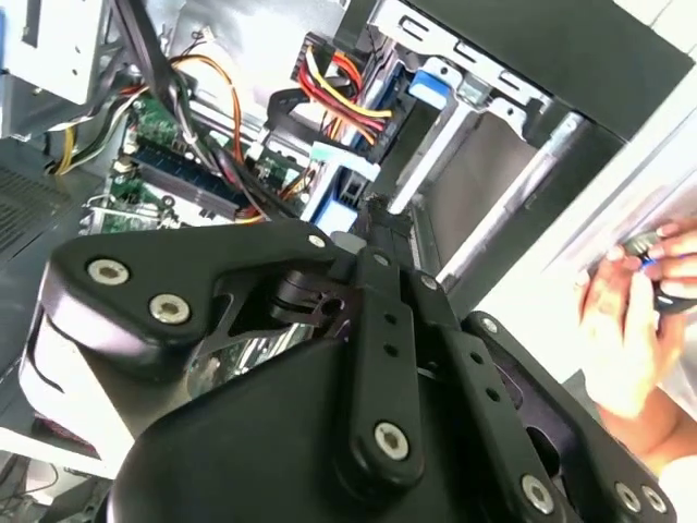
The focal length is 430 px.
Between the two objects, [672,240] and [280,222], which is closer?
[280,222]

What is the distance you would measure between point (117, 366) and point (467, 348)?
0.224 ft

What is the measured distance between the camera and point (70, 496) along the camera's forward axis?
2.11m

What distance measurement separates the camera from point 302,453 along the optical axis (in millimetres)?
63

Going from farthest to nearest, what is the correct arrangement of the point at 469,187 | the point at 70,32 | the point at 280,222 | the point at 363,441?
the point at 469,187 > the point at 70,32 > the point at 280,222 > the point at 363,441

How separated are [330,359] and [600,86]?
162 millimetres

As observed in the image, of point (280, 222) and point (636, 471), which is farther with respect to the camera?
point (280, 222)

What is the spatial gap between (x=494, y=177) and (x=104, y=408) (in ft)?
0.83

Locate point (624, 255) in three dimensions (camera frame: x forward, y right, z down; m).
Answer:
(0.401, 0.261, -0.004)

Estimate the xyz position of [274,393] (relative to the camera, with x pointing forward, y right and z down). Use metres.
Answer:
(0.070, -0.012, 0.022)

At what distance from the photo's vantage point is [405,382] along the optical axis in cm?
7.6

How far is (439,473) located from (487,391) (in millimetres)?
21

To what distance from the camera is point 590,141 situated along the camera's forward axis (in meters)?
0.18

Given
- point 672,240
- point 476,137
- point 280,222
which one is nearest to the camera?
point 280,222

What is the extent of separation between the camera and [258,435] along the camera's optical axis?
0.06m

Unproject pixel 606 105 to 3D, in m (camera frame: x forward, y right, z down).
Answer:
(0.174, 0.106, -0.063)

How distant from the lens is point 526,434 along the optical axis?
0.08 metres

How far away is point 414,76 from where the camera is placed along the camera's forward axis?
193 mm

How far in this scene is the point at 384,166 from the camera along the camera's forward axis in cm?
21.5

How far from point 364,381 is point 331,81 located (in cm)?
21.7

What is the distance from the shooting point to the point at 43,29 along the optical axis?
6.97 inches

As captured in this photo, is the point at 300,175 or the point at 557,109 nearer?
the point at 557,109

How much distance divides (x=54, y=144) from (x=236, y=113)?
17.6cm
